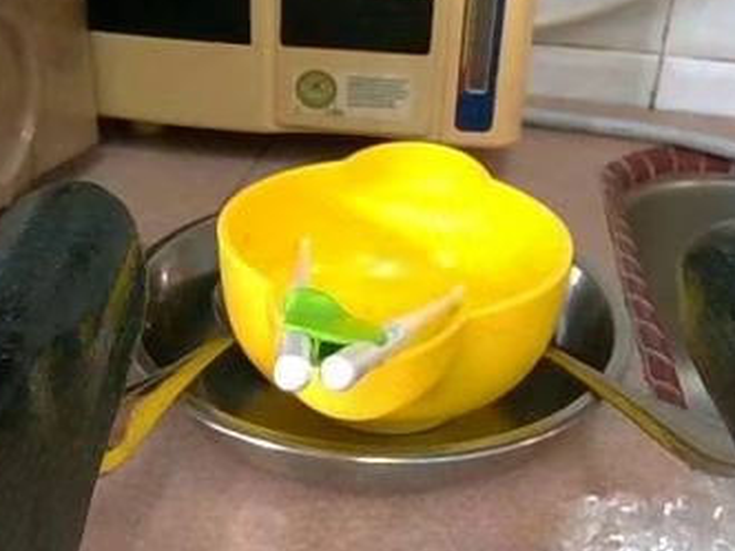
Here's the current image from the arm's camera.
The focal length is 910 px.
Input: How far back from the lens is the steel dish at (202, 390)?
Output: 24.8 cm
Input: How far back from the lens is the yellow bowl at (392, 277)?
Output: 30.9 cm
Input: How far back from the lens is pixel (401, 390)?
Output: 21.1 cm
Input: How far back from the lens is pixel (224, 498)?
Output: 24.3 cm
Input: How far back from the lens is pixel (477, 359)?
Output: 23.2 cm
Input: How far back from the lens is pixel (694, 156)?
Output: 49.9 cm
